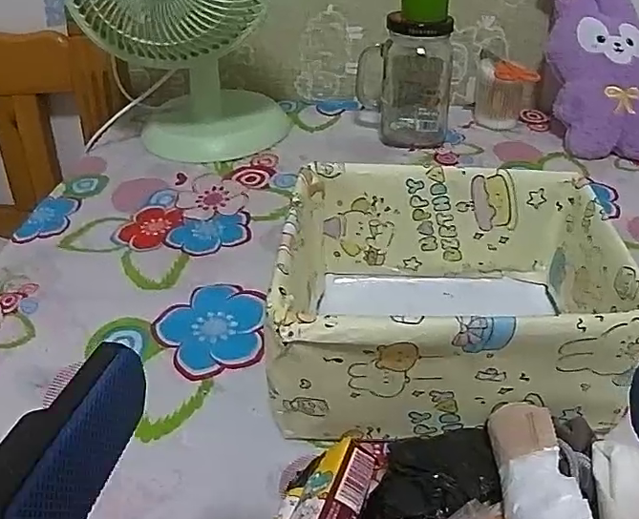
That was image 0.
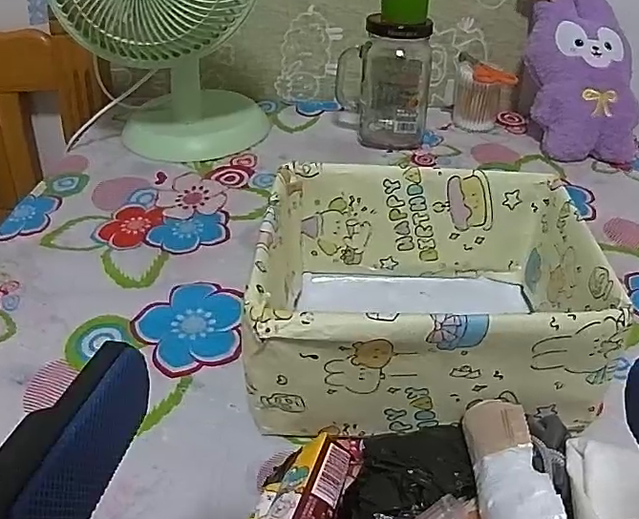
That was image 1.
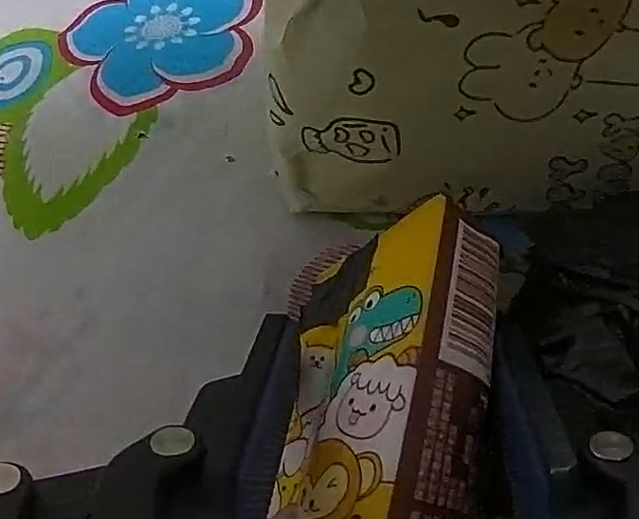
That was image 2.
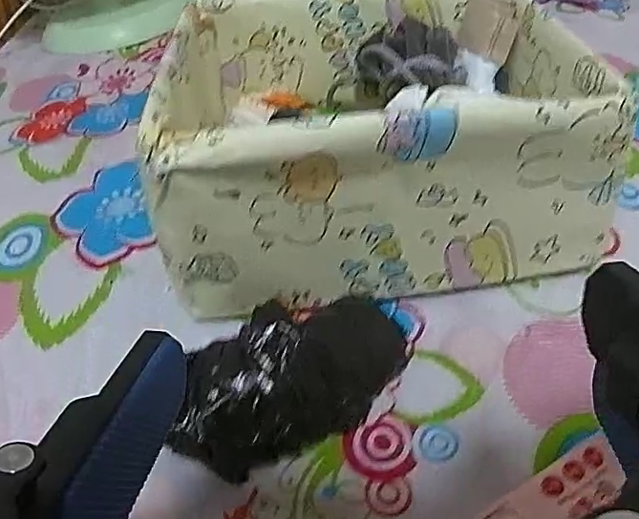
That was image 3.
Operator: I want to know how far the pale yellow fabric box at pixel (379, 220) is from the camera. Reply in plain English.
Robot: 22.8 cm.
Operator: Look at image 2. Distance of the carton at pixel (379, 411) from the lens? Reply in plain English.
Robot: I'd estimate 9.5 cm.
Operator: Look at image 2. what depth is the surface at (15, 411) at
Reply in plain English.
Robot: Estimated at 13.9 cm.
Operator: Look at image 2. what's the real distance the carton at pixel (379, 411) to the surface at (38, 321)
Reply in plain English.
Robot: approx 10.6 cm
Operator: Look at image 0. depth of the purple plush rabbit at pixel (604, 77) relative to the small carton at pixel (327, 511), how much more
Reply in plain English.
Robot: I'd say 33.9 cm.
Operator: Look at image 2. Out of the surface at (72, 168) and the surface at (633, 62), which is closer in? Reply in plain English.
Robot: That's the surface at (633, 62).
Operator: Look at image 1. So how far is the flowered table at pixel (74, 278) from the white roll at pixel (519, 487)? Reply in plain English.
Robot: Close to 35.7 cm.
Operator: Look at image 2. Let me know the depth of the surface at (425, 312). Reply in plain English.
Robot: 10.0 cm.
